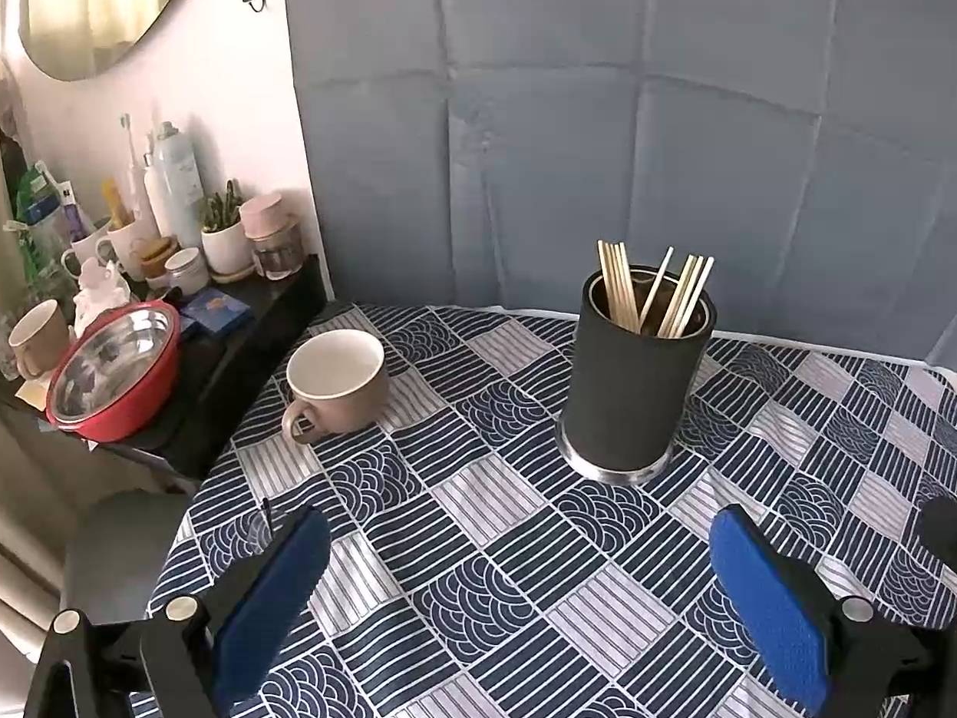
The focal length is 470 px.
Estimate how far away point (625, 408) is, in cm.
36.8
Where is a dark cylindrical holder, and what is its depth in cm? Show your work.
Pixel: (623, 411)
Edges: (572, 366), (689, 387)
Span in pixels = √((689 - 572)² + (387 - 366)²) = 119 px
True span ≈ 9.7 cm
Depth = focal length × true span / span in pixels = 470 × 9.7 / 119 = 38.3 cm
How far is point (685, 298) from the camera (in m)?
0.373
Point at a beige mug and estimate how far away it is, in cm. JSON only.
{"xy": [337, 373], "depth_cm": 45.6}
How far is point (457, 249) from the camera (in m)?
0.558
